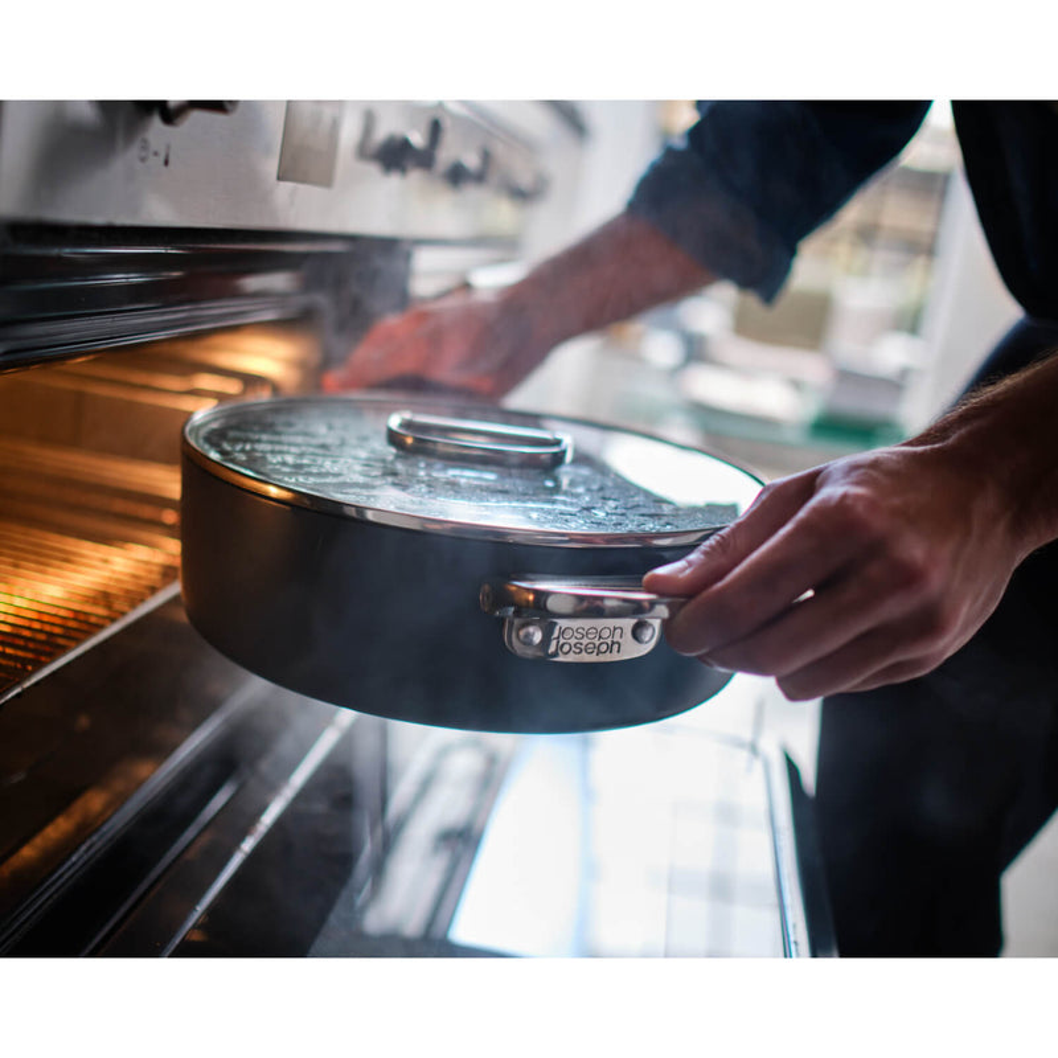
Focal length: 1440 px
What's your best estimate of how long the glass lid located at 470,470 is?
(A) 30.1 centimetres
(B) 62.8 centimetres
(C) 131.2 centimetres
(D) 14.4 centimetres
(A) 30.1 centimetres
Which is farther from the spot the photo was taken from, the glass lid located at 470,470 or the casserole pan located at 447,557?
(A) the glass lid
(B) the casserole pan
(A) the glass lid
